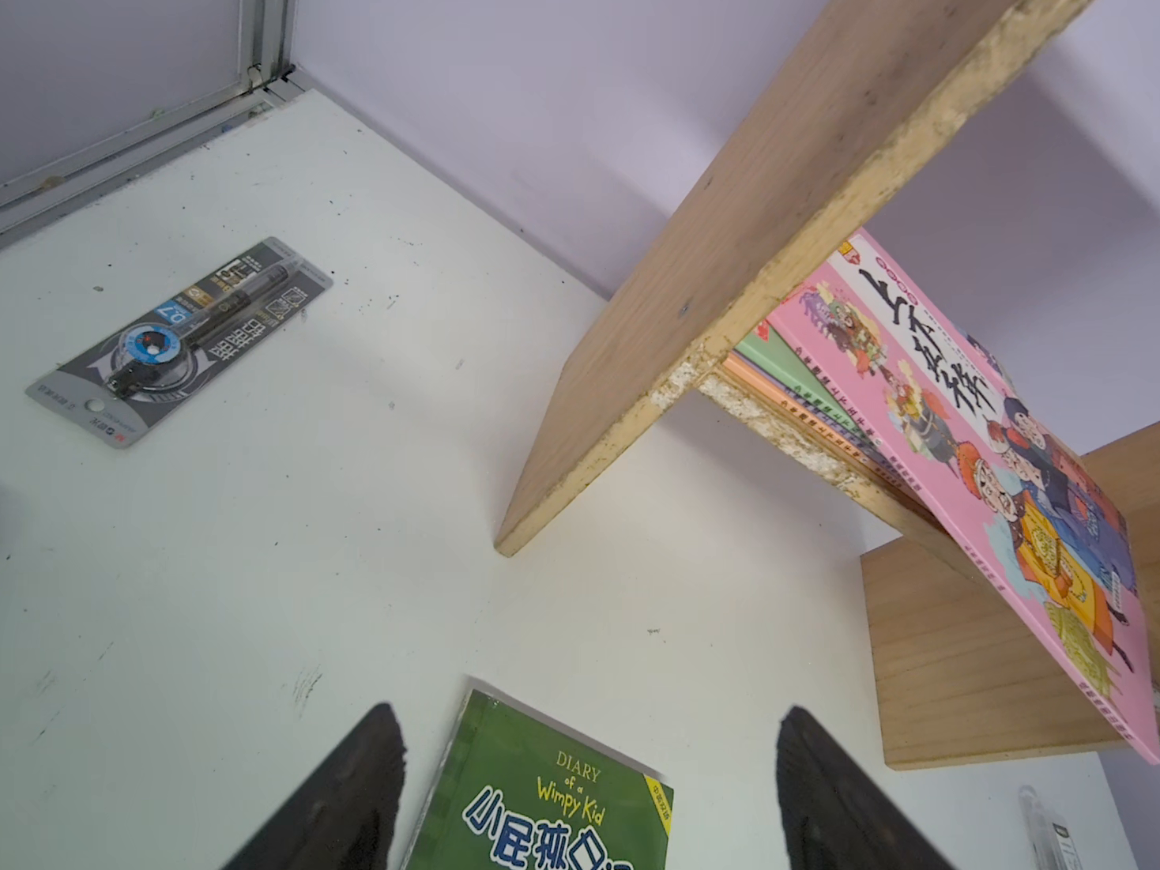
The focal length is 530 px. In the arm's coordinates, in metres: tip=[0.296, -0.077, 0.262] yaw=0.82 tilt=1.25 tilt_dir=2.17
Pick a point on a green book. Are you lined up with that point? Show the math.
Green book: at (541, 811)
Where the gripper would land, going straight down: (306, 841)
Gap right in the image ≈ 0.116 m
Gap up in the image ≈ 0.018 m
Image right, in the arm's axes = (cos(yaw), sin(yaw)) = (cos(0.82), sin(0.82)) = (0.682, 0.731)
Image up, in the arm's axes = (-sin(yaw), cos(yaw)) = (-0.731, 0.682)
Move = gap right * image right + gap up * image up = 0.116 * (0.682, 0.731) + 0.018 * (-0.731, 0.682) = (0.066, 0.097) m
Target = tip + move = (0.296, -0.077) + (0.066, 0.097) = (0.362, 0.020) m
Distance to move = sqrt(0.066^2 + 0.097^2) = 0.117 m
Lined up (within 0.02 m)? 0.117 >= 0.02, so no
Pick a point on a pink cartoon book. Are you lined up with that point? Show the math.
Pink cartoon book: at (920, 386)
Where the gripper would land, going straight down: (306, 841)
Gap right in the image ≈ 0.193 m
Gap up in the image ≈ 0.171 m
Image right, in the arm's axes = (cos(yaw), sin(yaw)) = (cos(0.82), sin(0.82)) = (0.682, 0.731)
Image up, in the arm's axes = (-sin(yaw), cos(yaw)) = (-0.731, 0.682)
Move = gap right * image right + gap up * image up = 0.193 * (0.682, 0.731) + 0.171 * (-0.731, 0.682) = (0.007, 0.258) m
Target = tip + move = (0.296, -0.077) + (0.007, 0.258) = (0.303, 0.181) m
Distance to move = sqrt(0.007^2 + 0.258^2) = 0.258 m
Lined up (within 0.02 m)? 0.258 >= 0.02, so no
